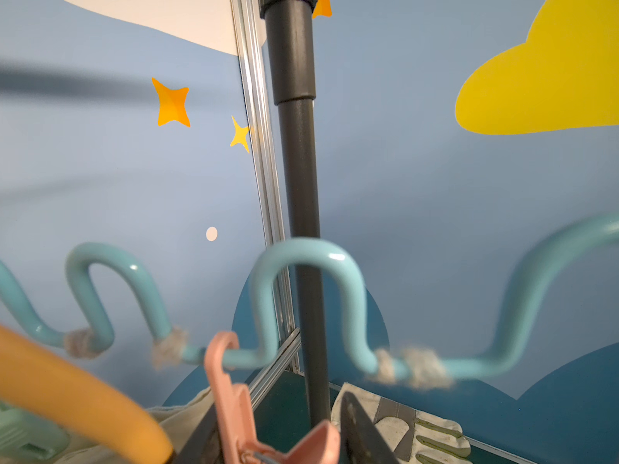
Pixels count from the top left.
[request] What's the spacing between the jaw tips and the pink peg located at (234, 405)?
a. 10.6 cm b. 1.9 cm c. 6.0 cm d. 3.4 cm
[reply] b
